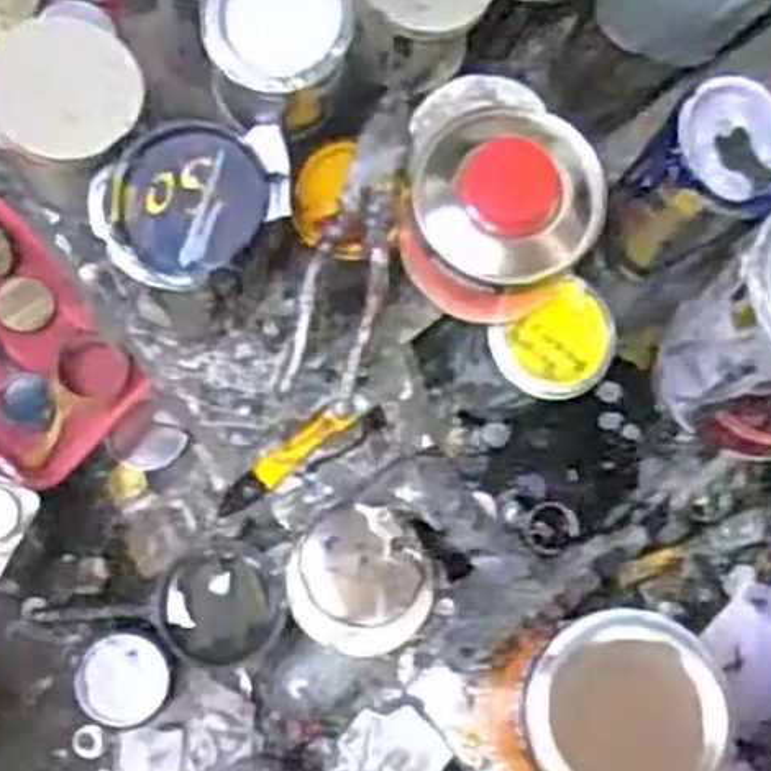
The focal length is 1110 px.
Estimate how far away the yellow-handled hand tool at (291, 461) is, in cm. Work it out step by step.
Edges: (217, 508), (378, 406)
Real span parallel to the image plane ≈ 12.0 cm
Apparent span = sqrt((378 - 217)^2 + (508 - 406)^2) = 191 px
Depth = focal length * real span / apparent span = 1110 * 12.0 / 191 = 69.7 cm
